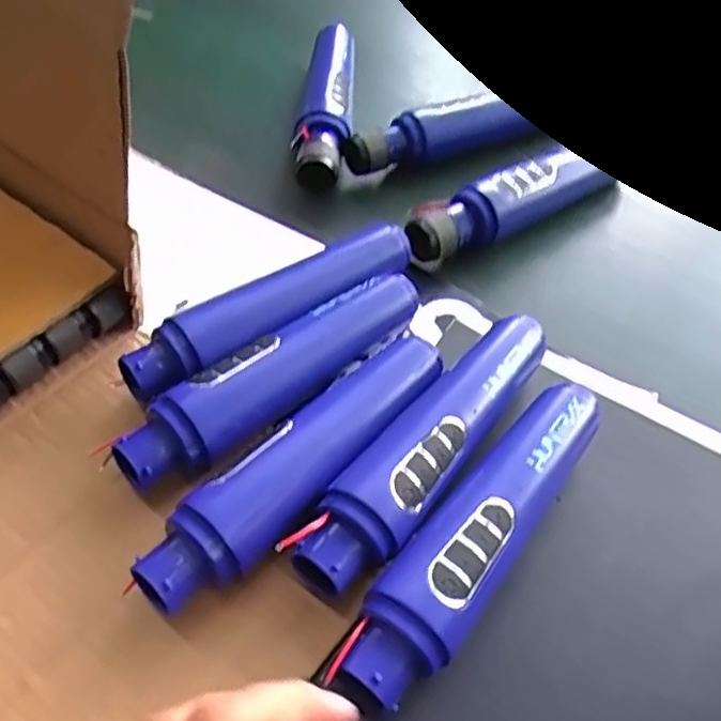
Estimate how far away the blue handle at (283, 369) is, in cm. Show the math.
Endpoints: (120, 469), (413, 285)
True size ≈ 16.9 cm
Size in pixels = √((413 − 120)² + (469 − 285)²) = 346 px
Focal length ≈ 720 px
Depth = focal length × true size ÷ size in pixels = 720 × 16.9 ÷ 346 = 35.2 cm
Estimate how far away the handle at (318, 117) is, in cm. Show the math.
Endpoints: (345, 27), (307, 190)
True size ≈ 12.5 cm
Size in pixels = √((345 − 307)² + (190 − 27)²) = 167 px
Depth = focal length × true size ÷ size in pixels = 720 × 12.5 ÷ 167 = 53.9 cm
